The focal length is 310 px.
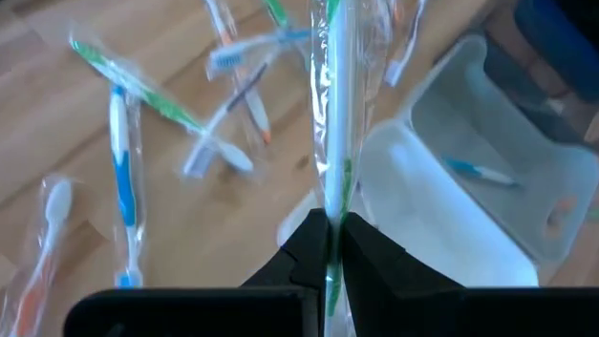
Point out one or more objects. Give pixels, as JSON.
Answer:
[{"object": "green wrapped toothbrush", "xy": [331, 129]}]

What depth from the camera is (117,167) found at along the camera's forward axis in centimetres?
25.3

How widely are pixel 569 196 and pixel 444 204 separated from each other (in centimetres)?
23.2

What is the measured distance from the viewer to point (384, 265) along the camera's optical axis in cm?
6.7

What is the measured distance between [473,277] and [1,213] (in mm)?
417

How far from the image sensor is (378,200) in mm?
310

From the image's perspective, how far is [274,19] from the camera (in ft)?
1.07

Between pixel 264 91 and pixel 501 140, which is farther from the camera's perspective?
pixel 501 140

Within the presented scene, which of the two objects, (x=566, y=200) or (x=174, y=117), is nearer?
(x=174, y=117)

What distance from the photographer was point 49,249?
23.1 centimetres

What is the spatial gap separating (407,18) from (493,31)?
0.14m

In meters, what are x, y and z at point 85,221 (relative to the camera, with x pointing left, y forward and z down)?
(0.167, 0.241, 0.041)

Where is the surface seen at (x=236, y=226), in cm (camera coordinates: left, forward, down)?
(5.5, 27.3, 5.1)

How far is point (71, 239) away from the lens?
237 mm

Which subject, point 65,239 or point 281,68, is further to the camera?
point 281,68

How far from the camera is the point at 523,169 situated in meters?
0.38

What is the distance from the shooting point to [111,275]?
0.783ft

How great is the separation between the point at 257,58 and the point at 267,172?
0.370 ft
